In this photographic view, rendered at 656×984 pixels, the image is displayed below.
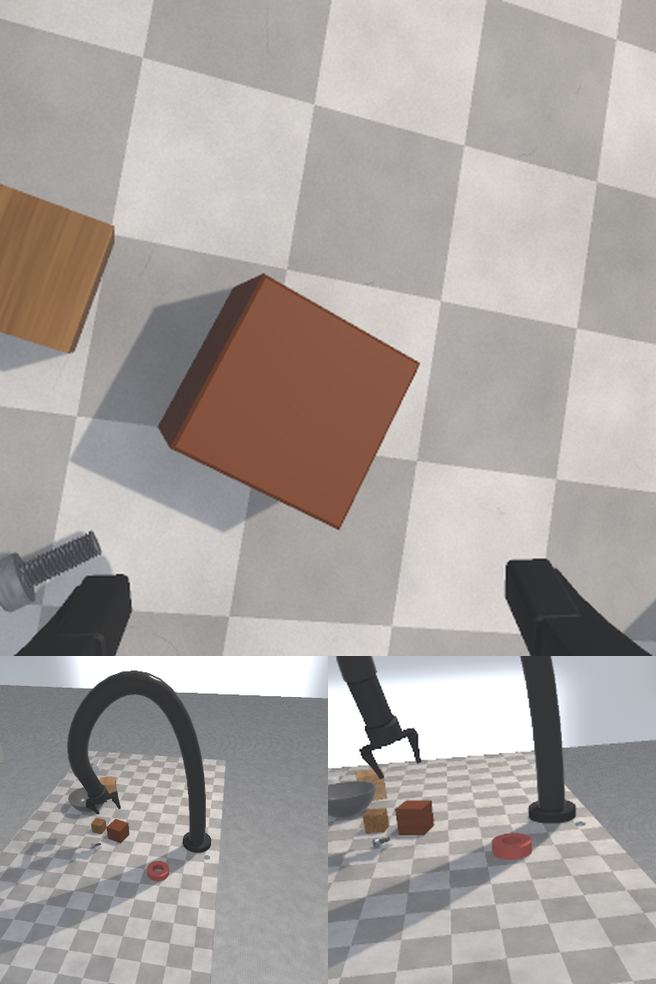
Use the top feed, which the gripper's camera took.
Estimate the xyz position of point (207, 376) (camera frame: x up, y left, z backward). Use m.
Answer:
(-0.013, 0.031, -0.186)

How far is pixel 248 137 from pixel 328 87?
0.111 feet

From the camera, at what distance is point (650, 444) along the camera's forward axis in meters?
0.283

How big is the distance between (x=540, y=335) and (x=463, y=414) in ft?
0.140

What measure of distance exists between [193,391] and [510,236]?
0.136 metres

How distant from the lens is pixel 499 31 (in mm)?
268

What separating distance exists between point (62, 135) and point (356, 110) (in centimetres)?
9.7

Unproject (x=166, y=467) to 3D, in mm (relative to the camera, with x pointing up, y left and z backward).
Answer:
(-44, 51, -230)

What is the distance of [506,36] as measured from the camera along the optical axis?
268 mm

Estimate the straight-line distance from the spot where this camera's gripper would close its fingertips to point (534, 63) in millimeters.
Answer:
223

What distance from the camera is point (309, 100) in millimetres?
246

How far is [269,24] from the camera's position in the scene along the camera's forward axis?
0.795ft

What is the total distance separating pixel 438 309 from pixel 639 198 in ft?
0.321

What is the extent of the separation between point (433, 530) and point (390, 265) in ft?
0.311

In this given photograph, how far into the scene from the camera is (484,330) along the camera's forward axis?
10.36 inches

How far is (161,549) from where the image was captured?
0.750 feet

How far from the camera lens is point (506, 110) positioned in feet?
0.878

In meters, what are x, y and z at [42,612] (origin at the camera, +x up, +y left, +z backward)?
(-0.086, 0.086, -0.218)

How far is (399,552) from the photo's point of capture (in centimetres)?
25.2
